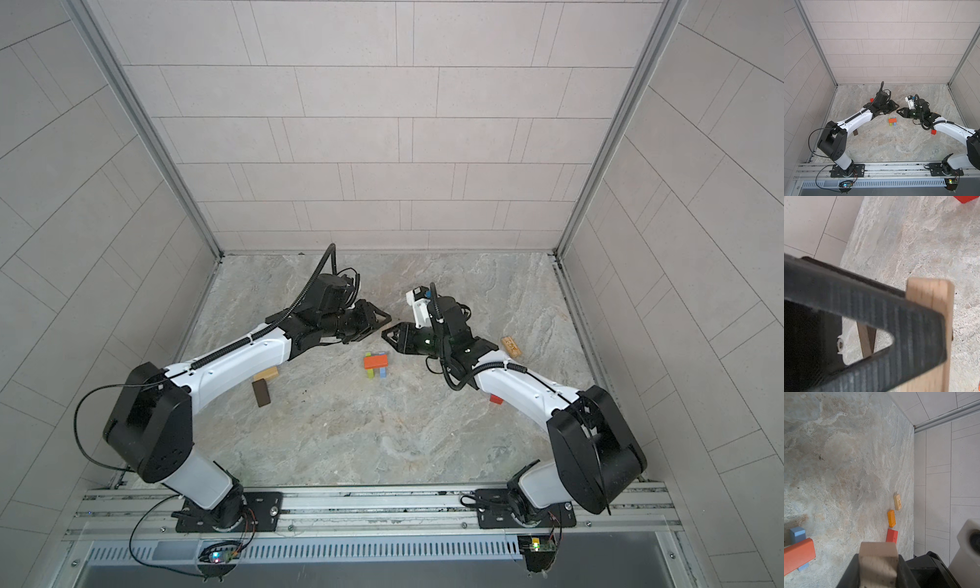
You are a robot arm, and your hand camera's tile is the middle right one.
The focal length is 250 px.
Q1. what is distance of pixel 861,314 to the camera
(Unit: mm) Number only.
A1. 77

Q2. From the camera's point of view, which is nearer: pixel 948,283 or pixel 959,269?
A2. pixel 948,283

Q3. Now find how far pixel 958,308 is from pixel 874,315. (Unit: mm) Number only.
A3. 253

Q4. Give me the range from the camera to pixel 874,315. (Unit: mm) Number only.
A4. 77

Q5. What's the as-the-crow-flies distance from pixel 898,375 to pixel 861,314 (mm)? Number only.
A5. 20

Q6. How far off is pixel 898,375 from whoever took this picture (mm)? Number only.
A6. 76

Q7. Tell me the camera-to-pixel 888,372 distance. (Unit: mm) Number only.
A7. 76

